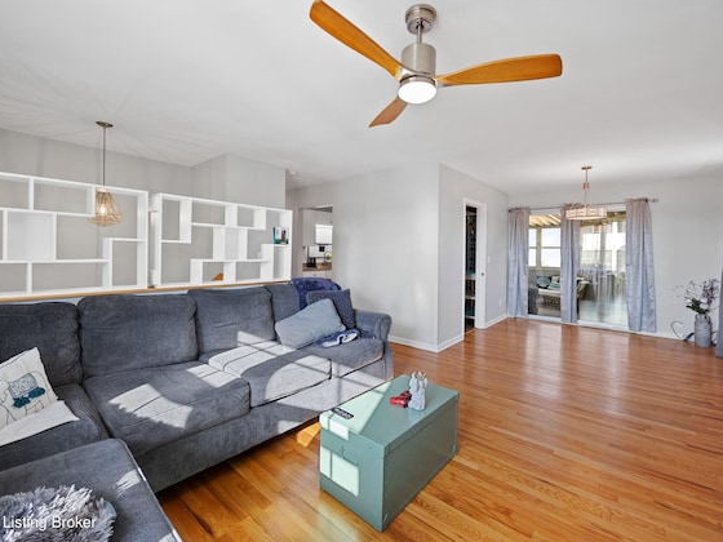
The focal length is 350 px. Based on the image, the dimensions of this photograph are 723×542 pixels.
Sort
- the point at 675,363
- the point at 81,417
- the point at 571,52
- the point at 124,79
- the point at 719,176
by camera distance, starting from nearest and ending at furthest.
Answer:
the point at 81,417, the point at 571,52, the point at 124,79, the point at 675,363, the point at 719,176

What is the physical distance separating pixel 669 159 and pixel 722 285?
66.4 inches

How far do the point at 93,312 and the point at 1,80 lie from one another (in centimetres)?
186

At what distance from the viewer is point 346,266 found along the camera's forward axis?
5459 millimetres

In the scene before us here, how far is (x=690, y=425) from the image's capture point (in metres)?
2.62

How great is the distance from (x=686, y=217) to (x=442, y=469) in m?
5.63

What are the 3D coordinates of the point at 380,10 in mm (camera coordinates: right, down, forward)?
(92, -1275, 1697)

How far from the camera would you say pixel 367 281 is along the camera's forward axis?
17.0ft

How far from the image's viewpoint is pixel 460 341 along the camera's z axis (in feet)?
16.4

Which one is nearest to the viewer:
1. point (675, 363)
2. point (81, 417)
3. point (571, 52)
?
point (81, 417)

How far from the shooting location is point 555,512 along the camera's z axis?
1734mm

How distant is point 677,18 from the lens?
1698 mm

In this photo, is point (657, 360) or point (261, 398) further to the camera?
point (657, 360)

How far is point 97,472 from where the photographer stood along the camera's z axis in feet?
3.99

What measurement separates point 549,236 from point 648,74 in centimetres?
464

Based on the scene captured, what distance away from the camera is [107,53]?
214cm

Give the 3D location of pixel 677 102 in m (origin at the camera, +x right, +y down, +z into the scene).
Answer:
(2.38, -1.27, 2.59)

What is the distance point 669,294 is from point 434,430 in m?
5.40

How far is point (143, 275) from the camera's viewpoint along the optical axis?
2.88m

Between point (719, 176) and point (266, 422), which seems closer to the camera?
point (266, 422)

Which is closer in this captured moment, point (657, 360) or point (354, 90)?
point (354, 90)

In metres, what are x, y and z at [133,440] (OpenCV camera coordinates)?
(-1.10, 0.82, 1.68)

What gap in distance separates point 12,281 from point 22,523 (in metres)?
4.00
